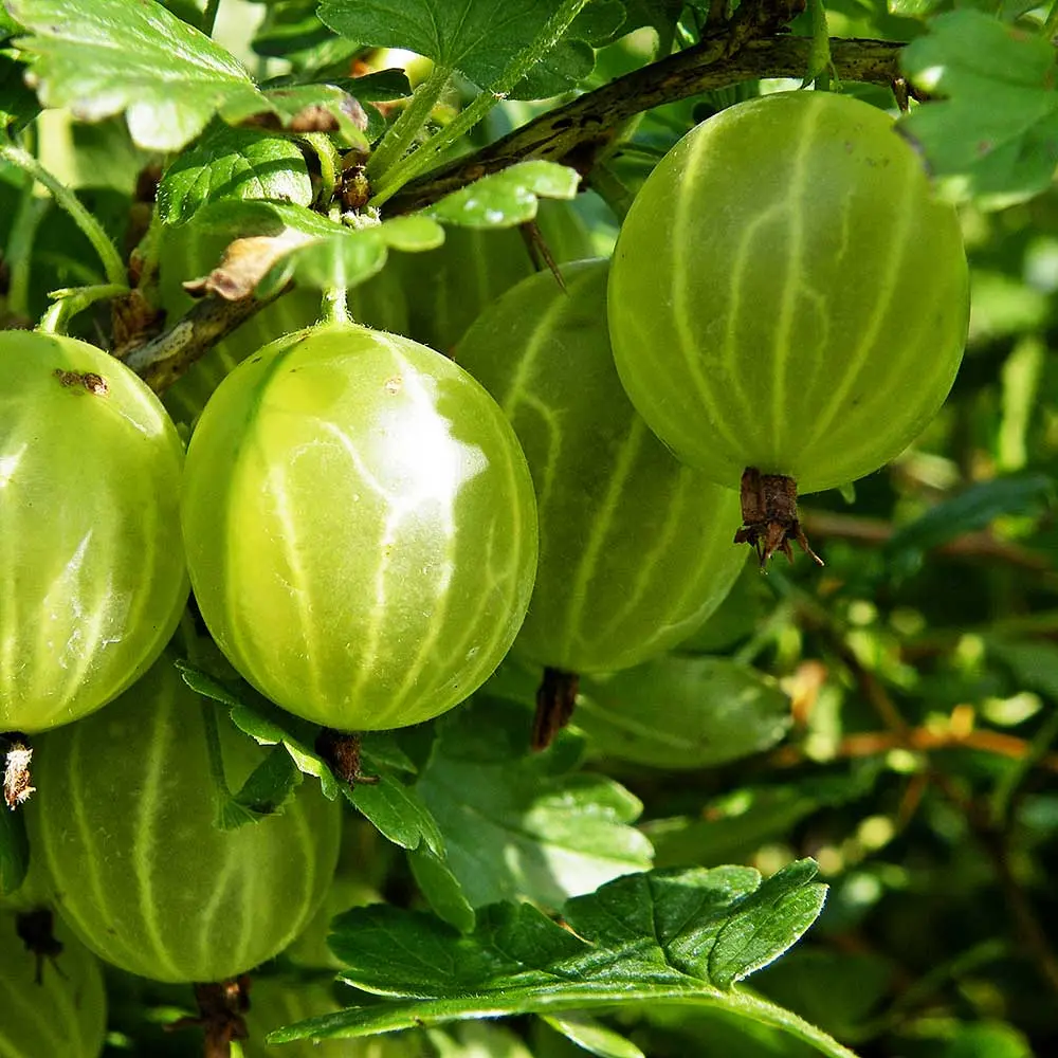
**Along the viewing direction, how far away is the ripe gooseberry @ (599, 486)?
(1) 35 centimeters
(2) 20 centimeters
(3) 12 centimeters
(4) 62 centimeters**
(3)

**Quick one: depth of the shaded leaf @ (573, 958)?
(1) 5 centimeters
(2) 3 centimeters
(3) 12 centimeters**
(3)

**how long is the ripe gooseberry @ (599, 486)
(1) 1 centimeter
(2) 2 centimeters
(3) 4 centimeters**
(2)

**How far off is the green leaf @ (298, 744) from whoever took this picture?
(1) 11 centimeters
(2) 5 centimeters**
(1)

